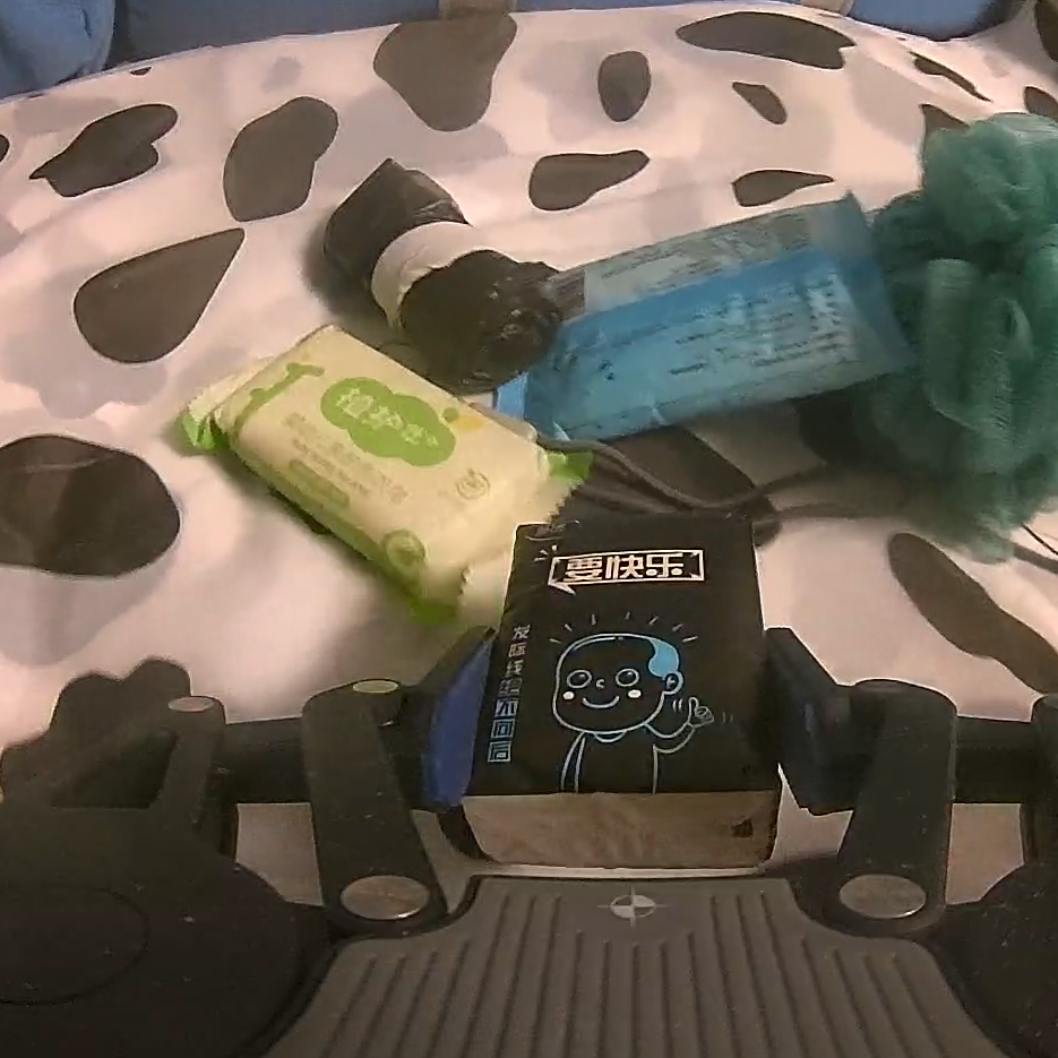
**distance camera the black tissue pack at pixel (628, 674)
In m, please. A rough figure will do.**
0.13 m.

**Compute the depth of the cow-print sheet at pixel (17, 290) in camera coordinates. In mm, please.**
226 mm.

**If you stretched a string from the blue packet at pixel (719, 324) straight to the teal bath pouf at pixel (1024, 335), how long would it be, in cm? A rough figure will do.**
9 cm.

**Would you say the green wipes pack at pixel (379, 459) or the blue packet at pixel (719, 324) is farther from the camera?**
The blue packet.

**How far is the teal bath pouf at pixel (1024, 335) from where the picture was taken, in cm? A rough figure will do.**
20 cm.

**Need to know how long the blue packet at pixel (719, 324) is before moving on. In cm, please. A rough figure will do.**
11 cm.

